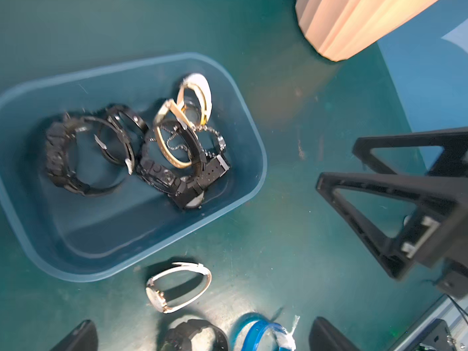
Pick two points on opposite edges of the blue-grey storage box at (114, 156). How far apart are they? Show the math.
Actual span: about 23.8 cm
Endpoints: (3, 208), (242, 99)
Span in the image = sqrt((242 - 3)^2 + (208 - 99)^2) = 263 px
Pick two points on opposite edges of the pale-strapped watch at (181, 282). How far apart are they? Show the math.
Actual span: about 6.9 cm
Endpoints: (151, 303), (205, 267)
Span in the image = sqrt((205 - 151)^2 + (303 - 267)^2) = 65 px
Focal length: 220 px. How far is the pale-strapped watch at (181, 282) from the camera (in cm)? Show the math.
Depth = focal length * actual span / span in the image = 220 * 6.9 / 65 = 23.4 cm
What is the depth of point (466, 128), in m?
0.171
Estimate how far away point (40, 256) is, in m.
0.163
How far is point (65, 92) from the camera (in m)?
0.196
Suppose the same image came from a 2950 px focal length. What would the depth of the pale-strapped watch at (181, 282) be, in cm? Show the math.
Depth = focal length * actual span / span in the image = 2950 * 6.9 / 65 = 313.2 cm
